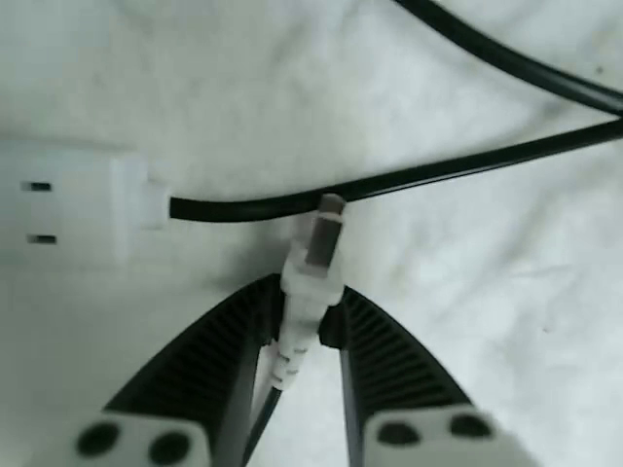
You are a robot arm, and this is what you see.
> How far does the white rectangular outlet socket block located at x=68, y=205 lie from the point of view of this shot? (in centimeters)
Roughly 11.7 cm from the viewpoint.
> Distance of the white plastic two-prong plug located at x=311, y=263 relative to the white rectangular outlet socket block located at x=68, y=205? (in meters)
About 0.067 m, straight-line.
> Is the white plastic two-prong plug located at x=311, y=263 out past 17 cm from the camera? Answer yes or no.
No.
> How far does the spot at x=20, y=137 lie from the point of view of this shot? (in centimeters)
It's about 11.4 cm away.
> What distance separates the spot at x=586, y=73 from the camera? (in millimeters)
Close to 108 mm.
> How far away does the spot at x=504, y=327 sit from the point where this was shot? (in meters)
About 0.127 m from the camera.
